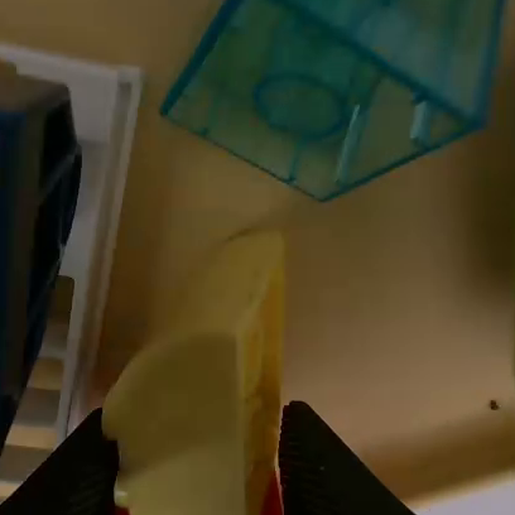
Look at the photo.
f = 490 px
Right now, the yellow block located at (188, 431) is 0.028 m from the gripper tips.
